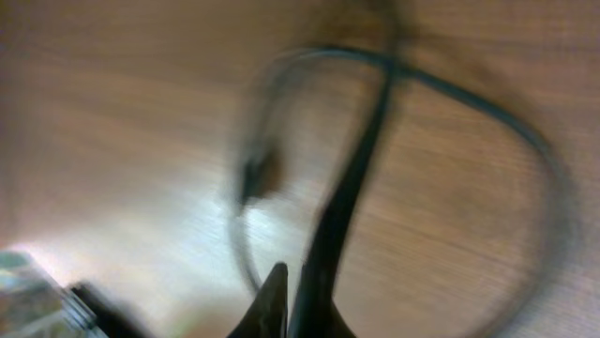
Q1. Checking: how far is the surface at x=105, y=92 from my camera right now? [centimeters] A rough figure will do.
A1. Roughly 32 cm.

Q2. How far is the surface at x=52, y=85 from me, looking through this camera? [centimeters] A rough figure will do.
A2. Roughly 39 cm.

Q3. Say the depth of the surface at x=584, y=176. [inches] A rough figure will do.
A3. Roughly 5 in.

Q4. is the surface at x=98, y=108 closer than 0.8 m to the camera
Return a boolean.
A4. True

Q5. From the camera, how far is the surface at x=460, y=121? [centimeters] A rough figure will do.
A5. Roughly 14 cm.

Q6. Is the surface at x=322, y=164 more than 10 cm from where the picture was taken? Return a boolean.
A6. True

